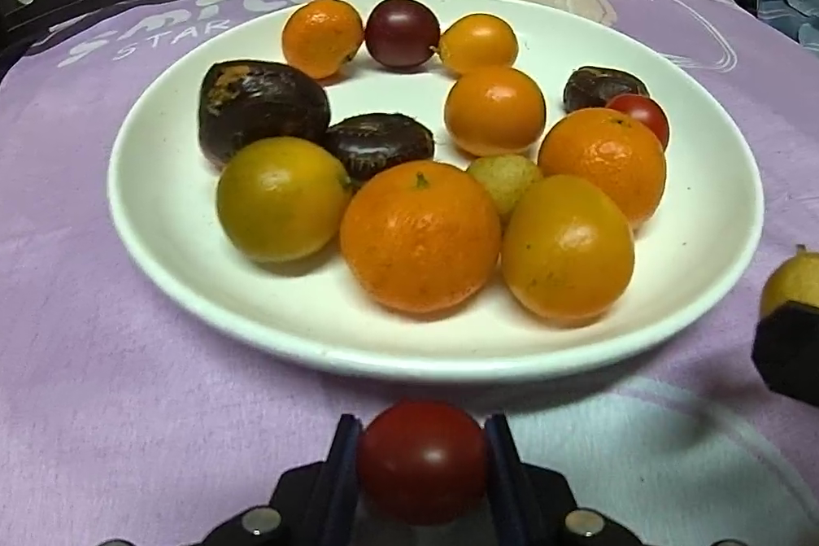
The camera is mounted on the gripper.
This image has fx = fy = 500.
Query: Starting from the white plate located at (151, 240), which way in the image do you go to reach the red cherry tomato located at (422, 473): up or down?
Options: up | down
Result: down
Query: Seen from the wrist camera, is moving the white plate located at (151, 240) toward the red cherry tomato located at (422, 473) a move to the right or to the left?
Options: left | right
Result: right
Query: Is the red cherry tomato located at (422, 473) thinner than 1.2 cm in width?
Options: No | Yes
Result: No
